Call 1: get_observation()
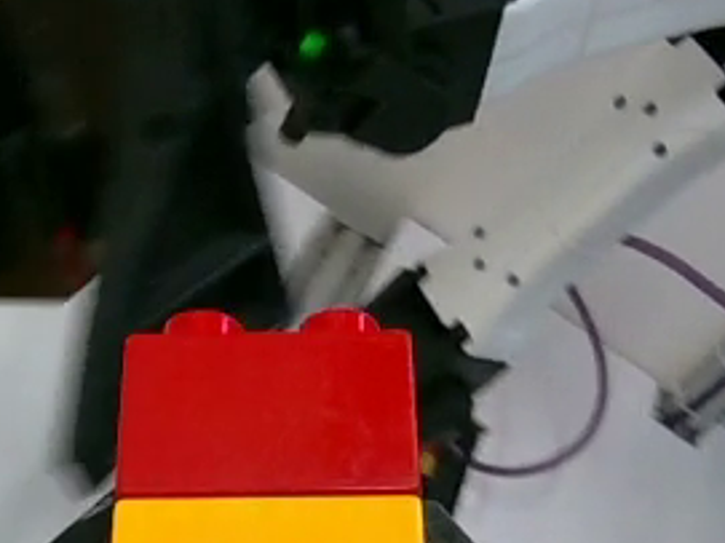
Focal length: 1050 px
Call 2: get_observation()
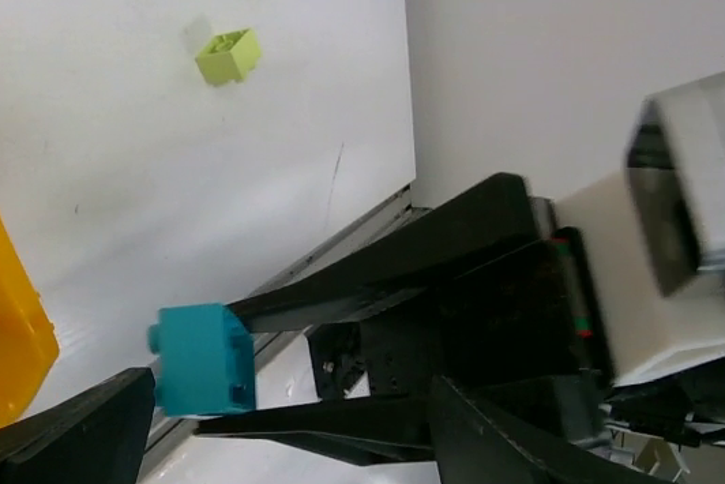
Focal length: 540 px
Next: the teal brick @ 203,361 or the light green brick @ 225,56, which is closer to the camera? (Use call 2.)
the teal brick
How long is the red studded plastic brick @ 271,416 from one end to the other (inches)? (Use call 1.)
approximately 1.3 in
